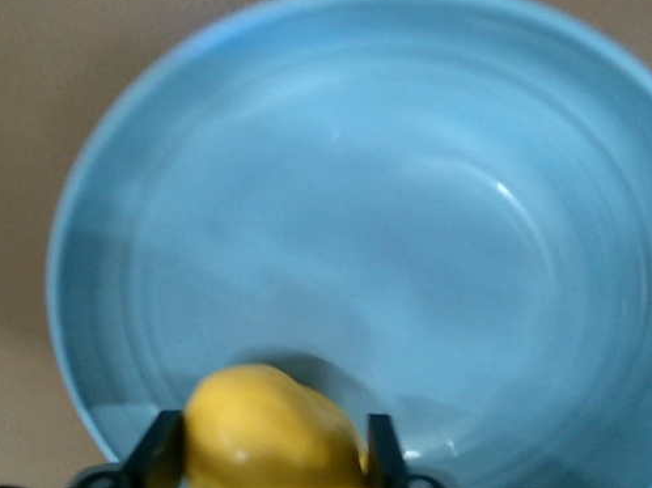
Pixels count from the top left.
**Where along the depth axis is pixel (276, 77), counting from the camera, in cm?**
13.9 centimetres

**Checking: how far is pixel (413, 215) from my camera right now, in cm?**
15.2 centimetres

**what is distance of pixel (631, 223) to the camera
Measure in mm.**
142 millimetres

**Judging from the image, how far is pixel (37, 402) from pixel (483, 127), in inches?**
7.6 inches

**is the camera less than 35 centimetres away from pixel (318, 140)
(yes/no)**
yes

